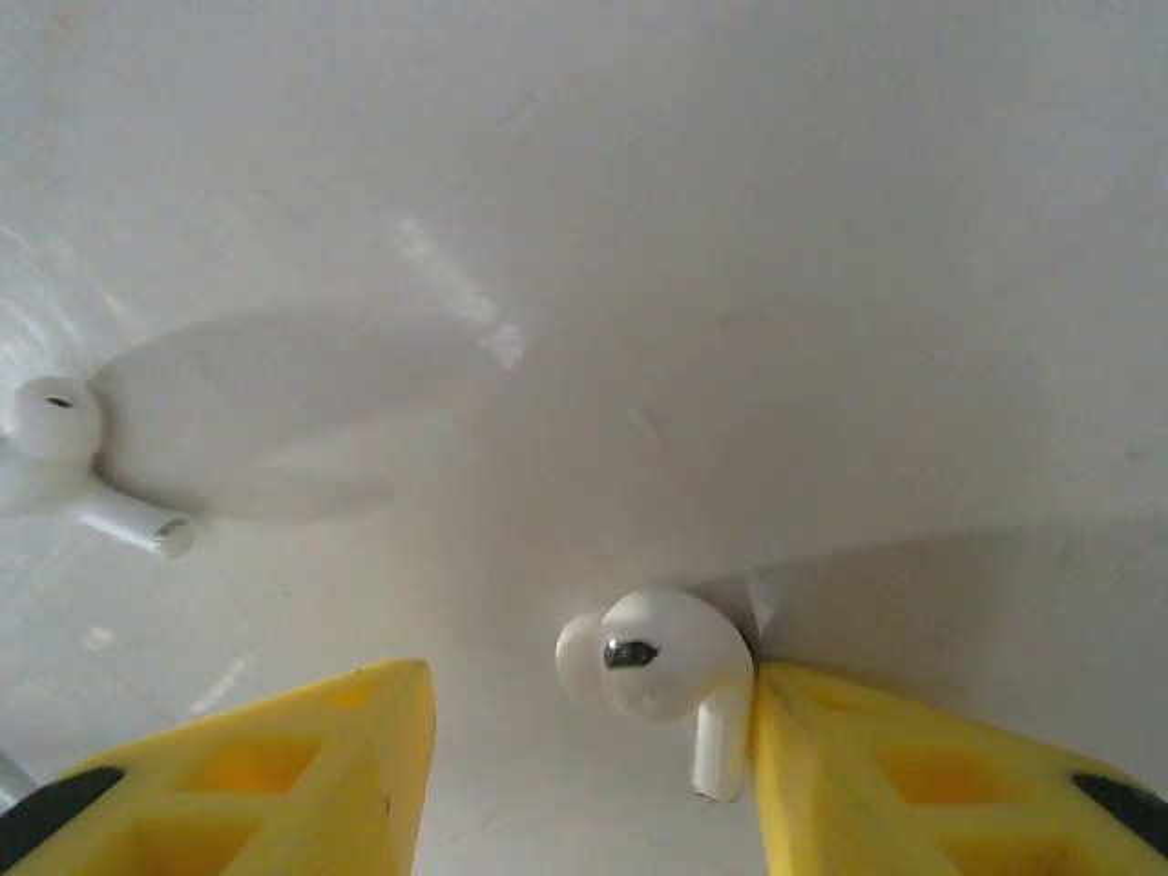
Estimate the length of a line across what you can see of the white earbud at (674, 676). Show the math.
True size ≈ 2.5 cm
Endpoints: (591, 613), (748, 732)
Apparent size = √((748 − 591)² + (732 − 613)²) = 197 px
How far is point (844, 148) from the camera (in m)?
0.064
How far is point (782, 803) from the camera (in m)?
0.080
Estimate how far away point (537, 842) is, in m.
0.116
